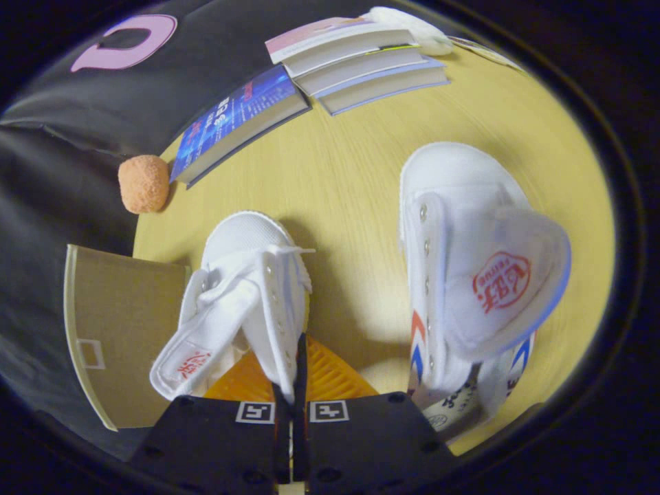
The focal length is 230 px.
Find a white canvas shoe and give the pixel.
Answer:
(248,275)

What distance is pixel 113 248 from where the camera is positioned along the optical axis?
47.0 cm

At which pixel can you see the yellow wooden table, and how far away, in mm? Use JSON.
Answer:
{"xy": [354, 166], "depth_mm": 191}

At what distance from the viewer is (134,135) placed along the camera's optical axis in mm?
424

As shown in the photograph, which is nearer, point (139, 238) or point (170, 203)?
point (170, 203)

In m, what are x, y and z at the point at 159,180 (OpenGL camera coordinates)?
(-0.314, 0.154, -0.321)

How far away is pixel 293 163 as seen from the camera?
0.223 meters

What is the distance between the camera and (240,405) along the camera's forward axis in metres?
0.057

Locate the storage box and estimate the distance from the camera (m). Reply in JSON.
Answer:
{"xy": [120, 331], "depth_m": 0.143}

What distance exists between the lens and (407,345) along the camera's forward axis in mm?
136

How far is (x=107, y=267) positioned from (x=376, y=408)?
0.886ft

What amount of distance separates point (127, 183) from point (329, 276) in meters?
0.445

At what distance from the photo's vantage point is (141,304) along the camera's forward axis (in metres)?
0.180

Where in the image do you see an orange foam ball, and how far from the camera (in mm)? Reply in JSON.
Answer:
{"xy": [144, 183], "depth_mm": 297}

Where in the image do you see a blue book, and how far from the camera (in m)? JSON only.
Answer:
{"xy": [238, 119], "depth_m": 0.236}

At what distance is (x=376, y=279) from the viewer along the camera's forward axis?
0.159 m

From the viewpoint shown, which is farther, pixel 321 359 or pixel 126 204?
pixel 126 204

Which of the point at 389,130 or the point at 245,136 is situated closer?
the point at 389,130

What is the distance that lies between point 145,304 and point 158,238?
0.198m

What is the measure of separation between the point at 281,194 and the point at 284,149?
2.79 inches

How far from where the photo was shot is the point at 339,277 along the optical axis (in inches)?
6.71

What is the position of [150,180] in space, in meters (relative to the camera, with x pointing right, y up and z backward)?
(-0.325, 0.152, -0.303)
